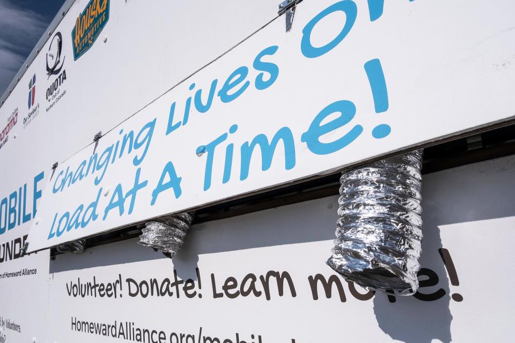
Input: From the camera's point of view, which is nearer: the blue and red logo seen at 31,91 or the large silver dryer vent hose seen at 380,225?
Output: the large silver dryer vent hose
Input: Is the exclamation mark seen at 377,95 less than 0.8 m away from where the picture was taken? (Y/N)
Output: Y
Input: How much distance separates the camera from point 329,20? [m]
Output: 0.70 m
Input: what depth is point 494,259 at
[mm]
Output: 563 mm
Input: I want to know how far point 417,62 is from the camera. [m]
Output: 0.58 m
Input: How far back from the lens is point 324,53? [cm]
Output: 69 cm
